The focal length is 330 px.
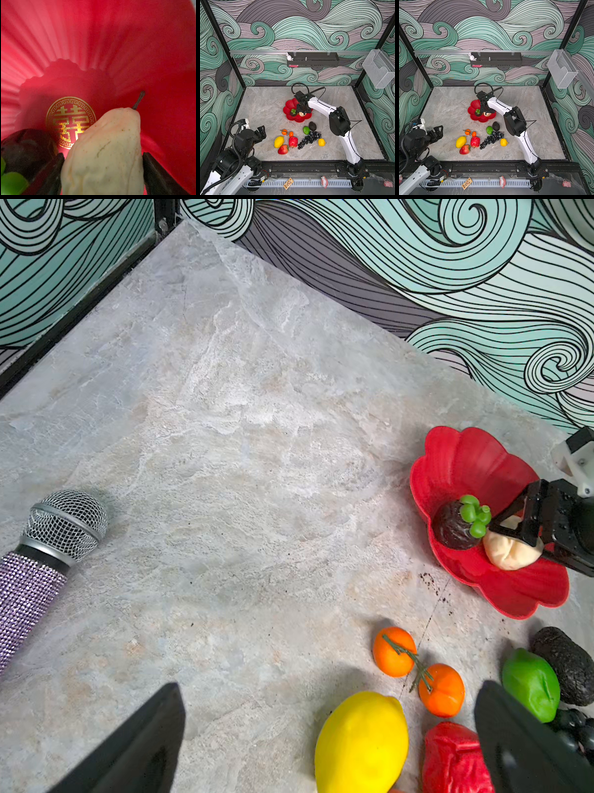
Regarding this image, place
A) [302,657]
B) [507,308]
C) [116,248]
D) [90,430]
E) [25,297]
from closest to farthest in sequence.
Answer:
[302,657] < [90,430] < [25,297] < [116,248] < [507,308]

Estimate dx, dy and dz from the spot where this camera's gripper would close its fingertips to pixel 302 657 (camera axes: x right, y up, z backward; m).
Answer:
(-0.002, -0.090, -0.218)

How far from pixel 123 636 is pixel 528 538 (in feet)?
1.318

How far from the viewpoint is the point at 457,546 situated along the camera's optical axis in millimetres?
390

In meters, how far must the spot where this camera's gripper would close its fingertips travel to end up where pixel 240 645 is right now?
0.228

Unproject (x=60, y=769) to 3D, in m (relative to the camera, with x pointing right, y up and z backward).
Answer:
(-0.158, -0.172, -0.237)

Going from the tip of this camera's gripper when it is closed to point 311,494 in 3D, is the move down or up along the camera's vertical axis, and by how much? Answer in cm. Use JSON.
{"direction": "up", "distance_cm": 5.5}

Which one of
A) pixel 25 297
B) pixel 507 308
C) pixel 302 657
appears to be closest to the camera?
pixel 302 657

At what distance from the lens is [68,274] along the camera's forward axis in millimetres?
448

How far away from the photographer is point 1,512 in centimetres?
29.7

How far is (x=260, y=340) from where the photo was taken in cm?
48.5

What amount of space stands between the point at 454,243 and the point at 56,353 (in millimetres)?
561

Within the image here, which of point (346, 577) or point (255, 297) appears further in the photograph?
point (255, 297)

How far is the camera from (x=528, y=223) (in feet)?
1.516

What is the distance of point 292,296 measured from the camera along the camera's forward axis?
55.5cm

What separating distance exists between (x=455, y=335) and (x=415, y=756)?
0.623 m

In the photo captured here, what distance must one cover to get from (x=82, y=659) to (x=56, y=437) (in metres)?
0.193

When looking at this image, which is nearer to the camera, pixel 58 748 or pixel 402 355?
pixel 58 748

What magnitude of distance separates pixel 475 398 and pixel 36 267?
2.125 feet

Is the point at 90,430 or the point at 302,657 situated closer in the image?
the point at 302,657

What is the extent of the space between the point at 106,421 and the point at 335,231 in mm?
451

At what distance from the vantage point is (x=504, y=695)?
0.078 metres

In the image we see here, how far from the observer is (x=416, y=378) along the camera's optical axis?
56.5 centimetres

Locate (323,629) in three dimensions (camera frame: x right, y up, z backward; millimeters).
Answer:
(28, -125, -328)

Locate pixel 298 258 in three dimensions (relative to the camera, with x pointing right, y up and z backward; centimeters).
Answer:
(0.6, 38.1, -58.4)

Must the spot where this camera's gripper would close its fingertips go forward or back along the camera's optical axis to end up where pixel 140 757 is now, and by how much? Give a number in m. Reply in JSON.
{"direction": "back", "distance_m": 0.020}

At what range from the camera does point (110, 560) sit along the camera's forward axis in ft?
0.996
